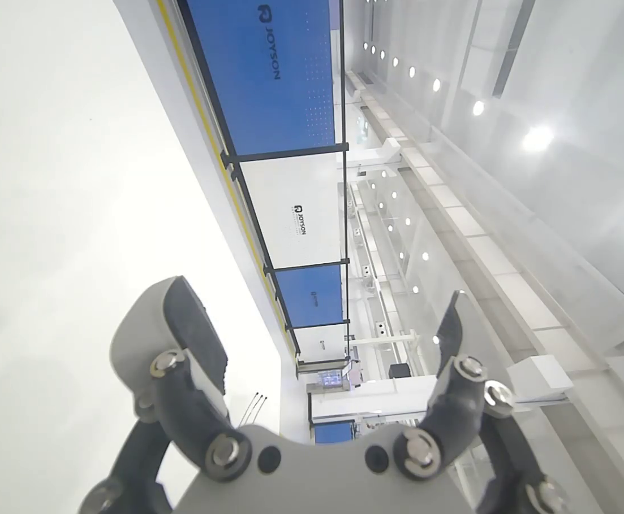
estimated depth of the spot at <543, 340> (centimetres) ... 284.8
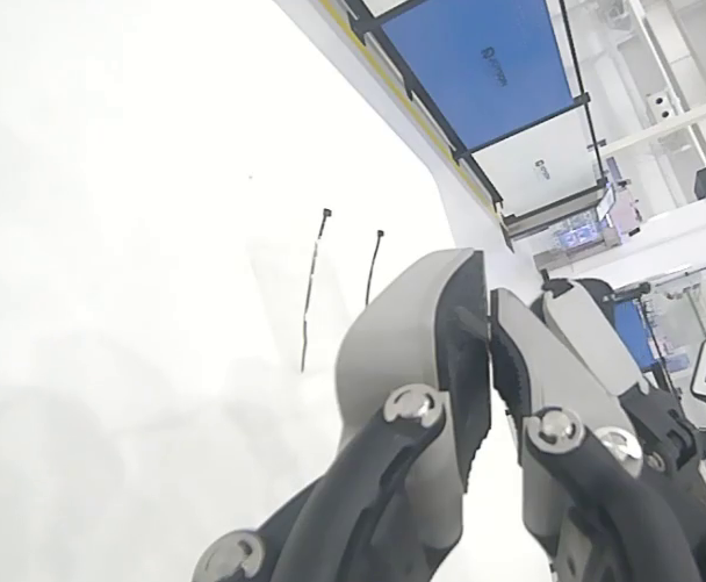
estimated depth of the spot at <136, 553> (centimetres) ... 22.0
